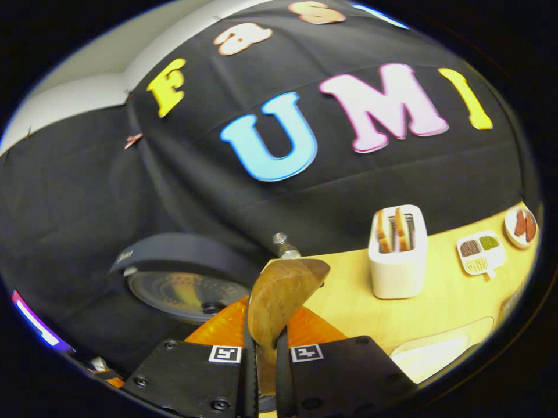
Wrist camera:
Prompt: how far away is the white toaster at 397,252 from the camera in this shot
Response: about 302 mm

Prompt: I'm trying to figure out how much farther back point 226,156 is than point 417,180. Any idea?
Response: about 231 mm

Prompt: Estimate depth: point 367,292.
Response: about 411 mm

